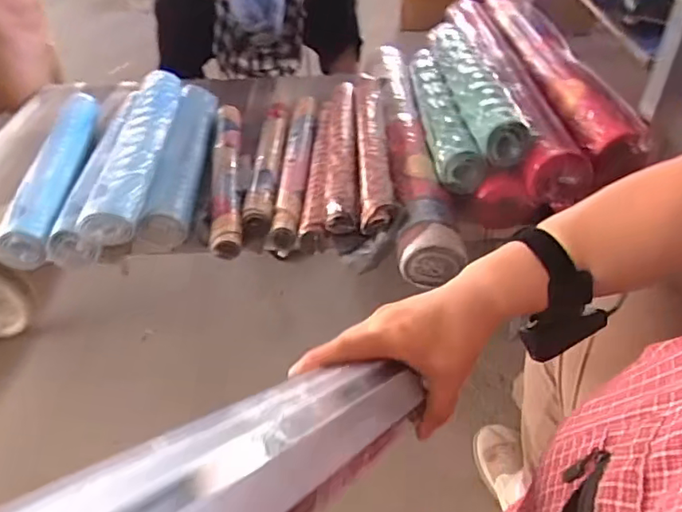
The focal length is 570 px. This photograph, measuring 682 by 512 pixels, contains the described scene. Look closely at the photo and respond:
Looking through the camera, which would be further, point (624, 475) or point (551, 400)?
point (551, 400)

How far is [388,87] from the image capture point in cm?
120.7

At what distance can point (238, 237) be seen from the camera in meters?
0.922

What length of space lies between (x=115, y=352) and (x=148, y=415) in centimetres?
15.2

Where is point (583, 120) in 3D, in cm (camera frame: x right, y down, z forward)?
(37.9, -21.1, 88.9)

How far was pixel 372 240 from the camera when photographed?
93.4 centimetres

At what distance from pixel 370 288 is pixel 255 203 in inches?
17.34

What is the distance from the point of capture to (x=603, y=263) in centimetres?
44.7

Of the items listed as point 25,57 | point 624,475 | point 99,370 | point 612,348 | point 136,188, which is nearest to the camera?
point 624,475

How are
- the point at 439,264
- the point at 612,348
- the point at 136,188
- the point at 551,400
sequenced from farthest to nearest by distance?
1. the point at 136,188
2. the point at 439,264
3. the point at 551,400
4. the point at 612,348

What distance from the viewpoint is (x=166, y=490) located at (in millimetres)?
253

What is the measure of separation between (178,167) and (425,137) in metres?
0.454

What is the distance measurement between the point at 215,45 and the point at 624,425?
64.19 inches

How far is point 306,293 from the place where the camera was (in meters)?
1.289

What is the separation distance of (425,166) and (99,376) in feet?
2.585

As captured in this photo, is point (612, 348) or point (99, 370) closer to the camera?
point (612, 348)

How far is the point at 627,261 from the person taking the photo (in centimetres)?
44.3

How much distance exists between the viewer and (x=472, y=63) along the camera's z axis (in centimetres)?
102.7

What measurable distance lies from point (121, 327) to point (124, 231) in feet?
1.205

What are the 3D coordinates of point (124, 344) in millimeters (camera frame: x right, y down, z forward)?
(-449, 184, 1183)

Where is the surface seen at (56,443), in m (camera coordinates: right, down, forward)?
(-0.588, 0.387, 1.180)

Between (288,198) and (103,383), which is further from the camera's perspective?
(103,383)

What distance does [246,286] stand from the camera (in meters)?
1.252
